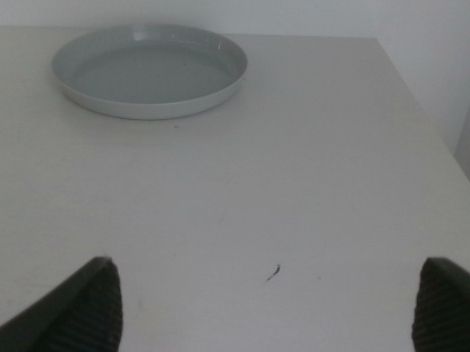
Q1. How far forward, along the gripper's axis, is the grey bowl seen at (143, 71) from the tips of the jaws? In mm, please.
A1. 418 mm.

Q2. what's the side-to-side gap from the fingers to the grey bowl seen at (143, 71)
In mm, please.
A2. 112 mm left.

